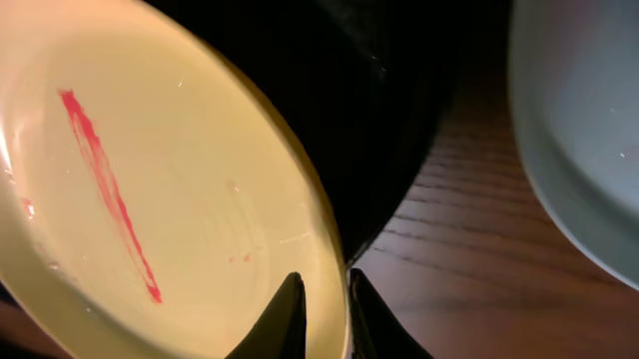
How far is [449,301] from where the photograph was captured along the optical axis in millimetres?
137

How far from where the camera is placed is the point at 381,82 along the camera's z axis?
91 mm

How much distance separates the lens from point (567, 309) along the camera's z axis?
123 mm

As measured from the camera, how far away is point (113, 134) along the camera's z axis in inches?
4.45

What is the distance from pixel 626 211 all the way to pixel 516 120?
45mm

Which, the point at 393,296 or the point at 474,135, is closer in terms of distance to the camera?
the point at 474,135

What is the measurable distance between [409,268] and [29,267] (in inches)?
6.83

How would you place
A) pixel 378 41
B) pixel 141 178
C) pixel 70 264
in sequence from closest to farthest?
pixel 378 41 < pixel 141 178 < pixel 70 264

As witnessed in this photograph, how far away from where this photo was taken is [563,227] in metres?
0.10

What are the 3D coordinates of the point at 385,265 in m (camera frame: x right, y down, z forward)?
(0.029, 0.037, 0.136)

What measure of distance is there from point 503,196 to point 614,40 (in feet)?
0.17

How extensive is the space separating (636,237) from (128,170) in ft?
0.56

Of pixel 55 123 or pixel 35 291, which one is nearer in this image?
pixel 55 123

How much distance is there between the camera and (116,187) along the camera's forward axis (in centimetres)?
12.3

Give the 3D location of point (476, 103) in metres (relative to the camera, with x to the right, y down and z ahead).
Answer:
(0.047, -0.022, 0.095)

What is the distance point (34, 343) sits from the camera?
273mm

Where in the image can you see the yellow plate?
(180,199)

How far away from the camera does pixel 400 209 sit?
0.395 ft
